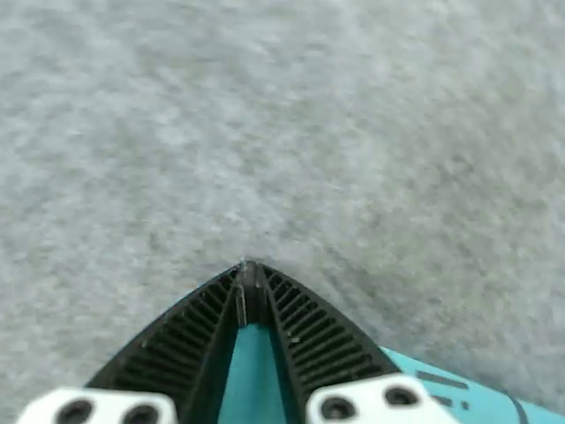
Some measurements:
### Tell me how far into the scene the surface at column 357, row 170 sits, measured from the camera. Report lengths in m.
Estimated at 0.12 m.

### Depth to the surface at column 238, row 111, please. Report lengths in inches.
Roughly 5 in.

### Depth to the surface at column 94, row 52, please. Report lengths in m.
About 0.11 m.

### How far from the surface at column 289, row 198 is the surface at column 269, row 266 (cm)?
Estimated: 2 cm.

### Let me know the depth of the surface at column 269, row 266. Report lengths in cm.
Roughly 12 cm.

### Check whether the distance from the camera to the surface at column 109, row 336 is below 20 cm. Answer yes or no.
yes

